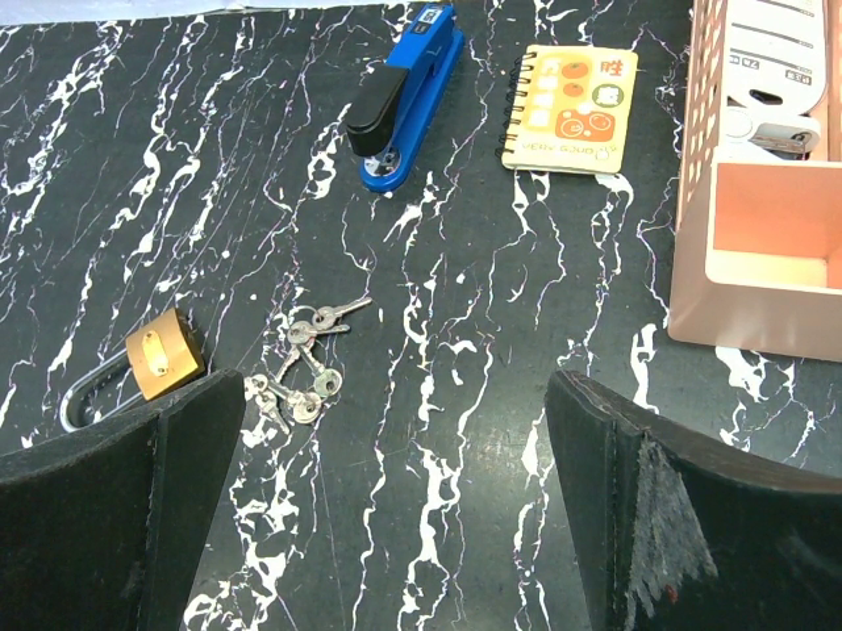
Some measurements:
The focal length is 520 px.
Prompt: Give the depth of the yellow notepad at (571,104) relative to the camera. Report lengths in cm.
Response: 36.2

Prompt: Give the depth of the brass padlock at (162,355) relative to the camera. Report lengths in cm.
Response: 36.6

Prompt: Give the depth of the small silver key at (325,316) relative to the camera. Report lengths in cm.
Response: 36.0

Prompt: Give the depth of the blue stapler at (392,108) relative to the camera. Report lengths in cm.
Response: 34.8

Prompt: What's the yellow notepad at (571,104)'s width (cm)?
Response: 8.1

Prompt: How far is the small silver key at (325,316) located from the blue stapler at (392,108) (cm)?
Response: 14.8

